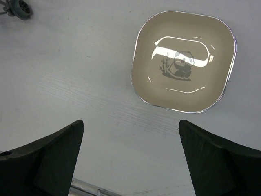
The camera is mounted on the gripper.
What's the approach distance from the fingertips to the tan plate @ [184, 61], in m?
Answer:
0.145 metres
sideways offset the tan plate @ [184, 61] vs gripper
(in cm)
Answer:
right 9.0 centimetres
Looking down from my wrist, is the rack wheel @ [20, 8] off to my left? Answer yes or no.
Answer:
yes
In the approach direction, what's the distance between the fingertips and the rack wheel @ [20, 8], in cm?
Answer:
23.3 centimetres
